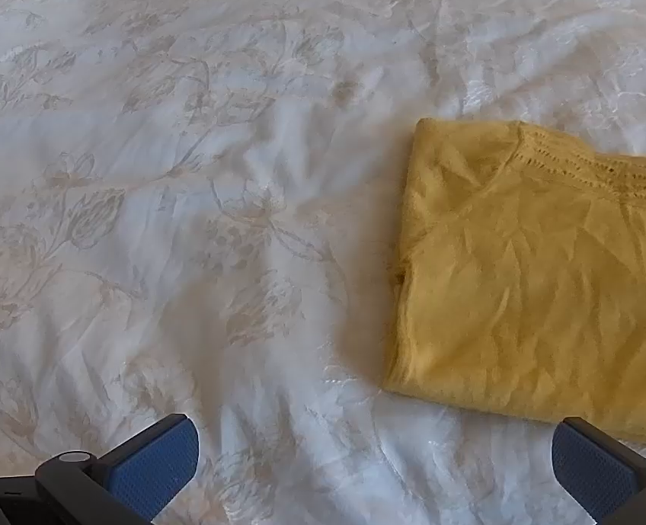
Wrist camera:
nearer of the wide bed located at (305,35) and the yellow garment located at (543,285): the yellow garment
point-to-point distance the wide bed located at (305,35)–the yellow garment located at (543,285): 38.0 cm
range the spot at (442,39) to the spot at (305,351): 37.7 cm
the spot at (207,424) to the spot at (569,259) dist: 26.5 cm
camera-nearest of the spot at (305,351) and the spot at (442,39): the spot at (305,351)
